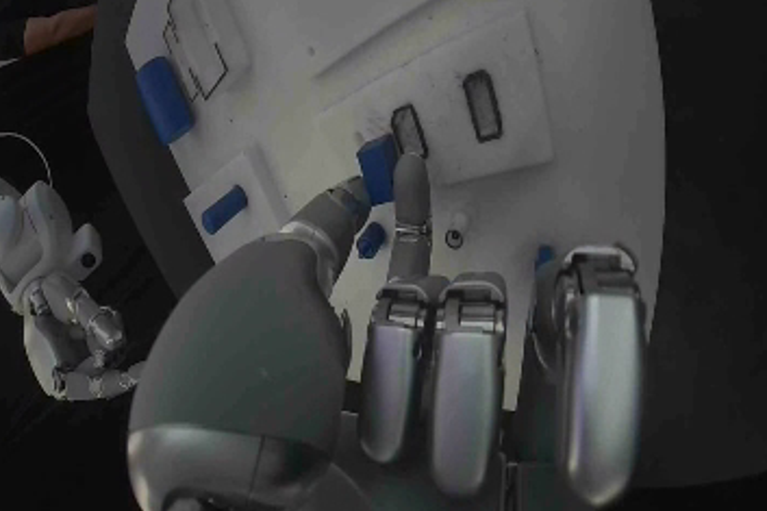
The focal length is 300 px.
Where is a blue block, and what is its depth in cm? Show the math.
Pixel: (161, 94)
Edge pixels: (149, 60), (179, 137)
Size in pixels = sqrt((179 - 149)^2 + (137 - 60)^2) = 83 px
Actual size ≈ 6.4 cm
Distance = focal length * actual size / size in pixels = 300 * 6.4 / 83 = 23.1 cm
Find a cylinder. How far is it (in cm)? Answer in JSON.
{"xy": [235, 201], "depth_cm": 22.4}
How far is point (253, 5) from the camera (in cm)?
15.7
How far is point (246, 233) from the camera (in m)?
0.258
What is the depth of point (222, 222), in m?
0.216
